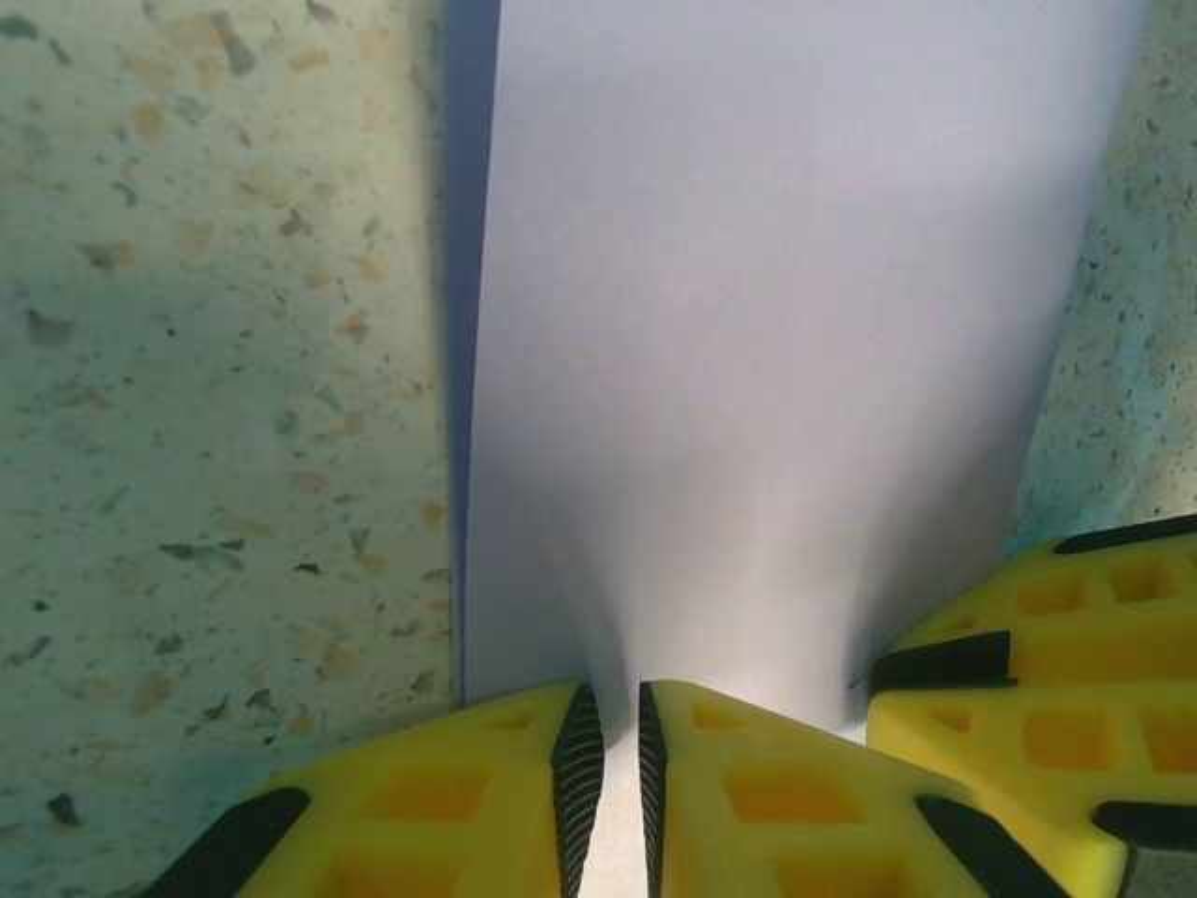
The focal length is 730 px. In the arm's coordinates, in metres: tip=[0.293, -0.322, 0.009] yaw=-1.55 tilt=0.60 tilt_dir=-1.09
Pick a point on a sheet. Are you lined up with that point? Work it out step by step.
Sheet: at (786, 337)
Where the gripper would land if it went straight down: (605, 712)
Offset right in the image ≈ 0.026 m
Offset up in the image ≈ 0.047 m
Image right, in the arm's axes = (cos(yaw), sin(yaw)) = (cos(-1.55), sin(-1.55)) = (0.021, -1.000)
Image up, in the arm's axes = (-sin(yaw), cos(yaw)) = (1.000, 0.021)
Move = offset right × image right + offset up × image up = 0.026 × (0.021, -1.000) + 0.047 × (1.000, 0.021) = (0.048, -0.025) m
Target = tip + move = (0.293, -0.322) + (0.048, -0.025) = (0.341, -0.347) m
Distance to move = √(0.048² + (-0.025)²) = 0.054 m
Lined up (within 0.02 m)? 0.054 ≥ 0.02, so no
